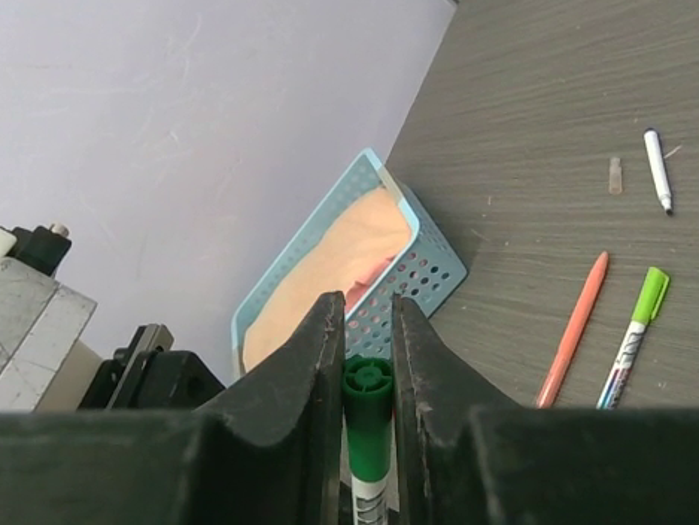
### How far is the spot at (245, 61) from where the picture was taken, in millimetres? Roughly is fine. Just the number.
776

### How far is the spot at (668, 352) from where the picture was taken, in millimetres? Roughly is fine. Just the number.
373

### How far is the spot at (514, 236) from where the picture was taken, in millimetres? Roughly is fine. Just the number.
529

### How far is the spot at (188, 322) from where the picture was taken, in millimetres? Roughly is fine. Just the number.
772

### How far is the spot at (112, 288) from where the picture was taken, in millimetres? Roughly is fine. Just the number.
723

### How far is the spot at (562, 336) from where the picture was taken, in millimetres? Roughly is fine. Just the number.
435

### What depth would a depth sensor at the camera report for the spot at (227, 413), in millimetres? Roughly is fine. Just the number.
78

### How far do you reckon the spot at (112, 288) is from the spot at (227, 413), in millimetres? Roughly is fine. Just the number.
700

